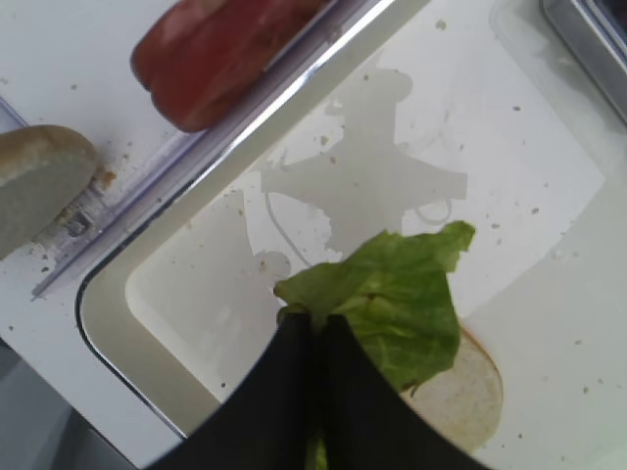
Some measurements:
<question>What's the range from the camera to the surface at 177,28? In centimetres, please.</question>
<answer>roughly 14.2 centimetres</answer>
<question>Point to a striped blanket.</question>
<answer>striped blanket not visible</answer>
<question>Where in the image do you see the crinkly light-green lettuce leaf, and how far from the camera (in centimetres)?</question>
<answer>392,305, 12.6 centimetres</answer>
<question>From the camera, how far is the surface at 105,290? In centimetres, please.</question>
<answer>roughly 22.3 centimetres</answer>
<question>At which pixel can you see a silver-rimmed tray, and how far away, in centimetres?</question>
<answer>109,324, 22.4 centimetres</answer>
